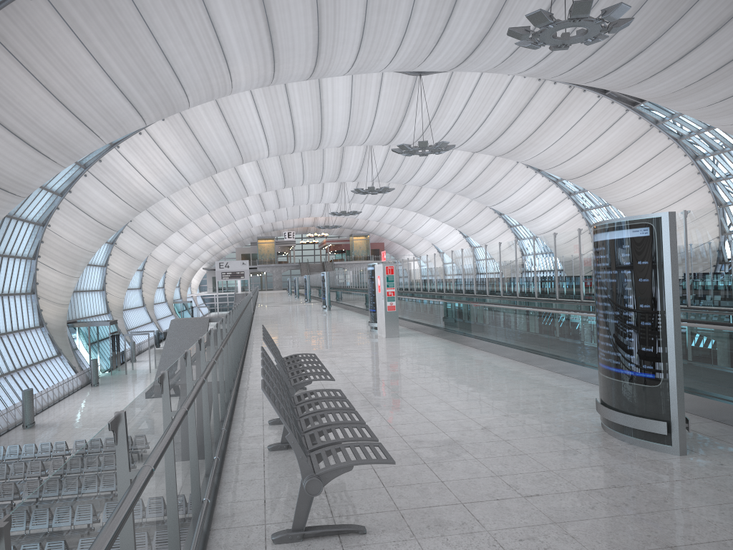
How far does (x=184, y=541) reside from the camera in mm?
3539

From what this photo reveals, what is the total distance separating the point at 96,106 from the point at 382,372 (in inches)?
802

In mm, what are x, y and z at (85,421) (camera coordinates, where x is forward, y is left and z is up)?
(31401, 13898, -7241)

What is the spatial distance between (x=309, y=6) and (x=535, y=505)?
2382 cm

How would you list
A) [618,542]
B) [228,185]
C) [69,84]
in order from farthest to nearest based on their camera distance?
[228,185] > [69,84] > [618,542]

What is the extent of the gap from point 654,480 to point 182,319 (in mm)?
26224

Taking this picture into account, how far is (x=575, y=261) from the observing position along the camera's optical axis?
38.5 feet

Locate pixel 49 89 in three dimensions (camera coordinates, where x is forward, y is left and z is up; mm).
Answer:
(23202, 11577, 6763)

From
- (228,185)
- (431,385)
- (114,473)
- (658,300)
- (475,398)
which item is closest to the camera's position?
(114,473)

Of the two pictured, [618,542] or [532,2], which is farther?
[532,2]

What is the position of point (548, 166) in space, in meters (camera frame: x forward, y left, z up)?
(51.04, -14.65, 8.72)

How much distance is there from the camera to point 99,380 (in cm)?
4539

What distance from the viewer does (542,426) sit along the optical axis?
6.00 meters

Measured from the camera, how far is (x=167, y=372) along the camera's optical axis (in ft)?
9.82

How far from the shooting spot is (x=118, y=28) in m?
22.4

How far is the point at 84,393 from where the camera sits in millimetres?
39995

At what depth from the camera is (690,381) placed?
21.0 feet

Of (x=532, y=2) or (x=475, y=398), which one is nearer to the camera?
(x=475, y=398)

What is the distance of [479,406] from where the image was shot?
703 centimetres

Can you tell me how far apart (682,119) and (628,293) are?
141ft

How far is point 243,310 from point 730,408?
1013 cm

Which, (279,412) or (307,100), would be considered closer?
(279,412)

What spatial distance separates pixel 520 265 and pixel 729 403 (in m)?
8.58
